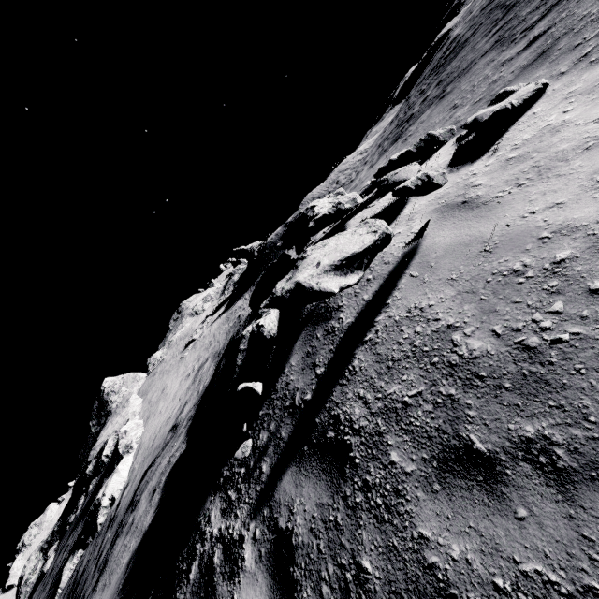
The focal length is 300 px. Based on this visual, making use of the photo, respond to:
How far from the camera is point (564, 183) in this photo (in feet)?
8.36

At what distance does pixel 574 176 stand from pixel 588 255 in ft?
3.25

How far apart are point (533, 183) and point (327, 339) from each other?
2.83 m

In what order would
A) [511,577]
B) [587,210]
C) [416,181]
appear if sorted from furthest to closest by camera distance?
[416,181], [587,210], [511,577]

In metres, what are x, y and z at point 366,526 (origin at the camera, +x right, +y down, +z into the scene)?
(0.51, 1.73, 2.28)

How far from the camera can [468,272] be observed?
109 inches

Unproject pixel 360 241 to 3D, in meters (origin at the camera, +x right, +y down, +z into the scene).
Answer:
(0.54, -0.51, 2.65)

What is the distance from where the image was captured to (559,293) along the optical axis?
6.64 ft

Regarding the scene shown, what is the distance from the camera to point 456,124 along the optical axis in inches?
264

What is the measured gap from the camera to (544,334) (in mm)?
1970

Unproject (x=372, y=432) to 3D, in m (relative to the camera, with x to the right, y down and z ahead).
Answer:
(0.65, 1.20, 2.70)

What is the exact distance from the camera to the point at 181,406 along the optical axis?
70.6ft

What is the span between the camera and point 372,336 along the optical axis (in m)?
3.42

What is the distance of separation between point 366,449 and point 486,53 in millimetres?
10704

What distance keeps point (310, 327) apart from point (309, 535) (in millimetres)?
2776

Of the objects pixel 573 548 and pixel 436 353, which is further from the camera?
pixel 436 353

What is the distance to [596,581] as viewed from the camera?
1.30 metres

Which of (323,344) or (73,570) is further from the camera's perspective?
(73,570)

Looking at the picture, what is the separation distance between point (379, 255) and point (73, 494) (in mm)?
44657

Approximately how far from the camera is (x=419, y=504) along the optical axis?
205 centimetres

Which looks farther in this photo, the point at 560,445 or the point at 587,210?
the point at 587,210

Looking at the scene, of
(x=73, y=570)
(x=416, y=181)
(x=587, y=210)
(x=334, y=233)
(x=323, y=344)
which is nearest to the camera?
(x=587, y=210)

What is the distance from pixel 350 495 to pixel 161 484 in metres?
8.17
